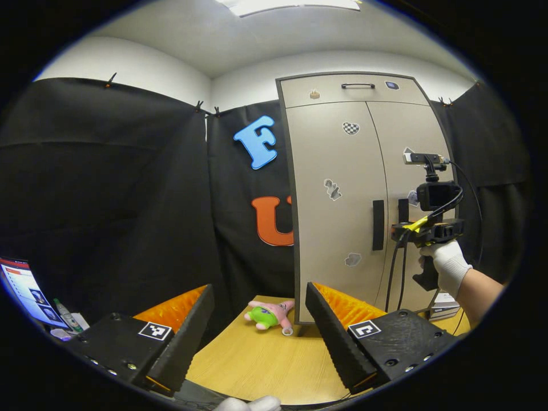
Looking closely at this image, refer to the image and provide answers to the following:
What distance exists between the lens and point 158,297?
0.613 m

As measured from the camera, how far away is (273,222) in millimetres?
962

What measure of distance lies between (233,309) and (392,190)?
47.67 inches

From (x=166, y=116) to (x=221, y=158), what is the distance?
17.10 inches

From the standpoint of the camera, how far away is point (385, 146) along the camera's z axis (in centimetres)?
41.4

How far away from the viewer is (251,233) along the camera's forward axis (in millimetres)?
998

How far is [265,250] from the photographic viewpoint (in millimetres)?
982

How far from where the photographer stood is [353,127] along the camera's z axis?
1.426ft

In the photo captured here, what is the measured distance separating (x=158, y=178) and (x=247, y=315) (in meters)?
0.812

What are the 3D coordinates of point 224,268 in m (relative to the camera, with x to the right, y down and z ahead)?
(-0.307, 0.446, 1.043)

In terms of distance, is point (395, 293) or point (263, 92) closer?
point (395, 293)

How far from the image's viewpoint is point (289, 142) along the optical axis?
48.5 cm

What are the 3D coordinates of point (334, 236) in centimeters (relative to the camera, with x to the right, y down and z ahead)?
(16.5, 9.4, 47.3)

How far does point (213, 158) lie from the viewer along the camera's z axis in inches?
39.86

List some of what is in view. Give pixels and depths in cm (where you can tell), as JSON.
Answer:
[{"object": "wooden table", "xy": [265, 359]}, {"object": "double-door shoe cabinet", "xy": [356, 189], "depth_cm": 44.6}]

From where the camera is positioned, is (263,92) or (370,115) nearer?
(370,115)

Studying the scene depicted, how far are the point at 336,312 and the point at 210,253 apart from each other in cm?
96.7

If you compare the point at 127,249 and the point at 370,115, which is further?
the point at 127,249
